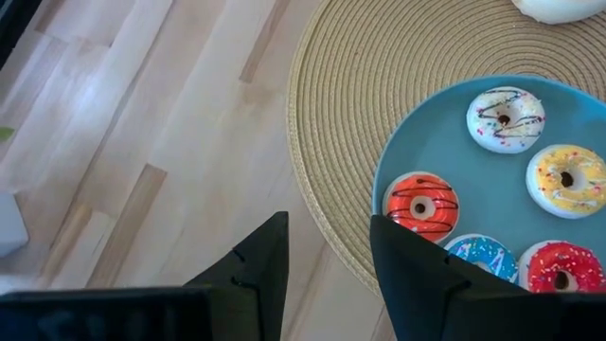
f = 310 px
Input: If the image were rotated by four quarter turns, would the pink-iced donut at <561, 268> sit on the left or right?
Output: right
Input: Suppose the photo is turned upside down. Does the pink-iced donut at <561, 268> end up nearer the bottom than the orange-iced donut at <419, 199>?
Output: no
Input: Which side edge of the image does the pink-iced donut at <561, 268> fail to be nearer to than the orange-iced donut at <419, 199>, left or right?
Output: left
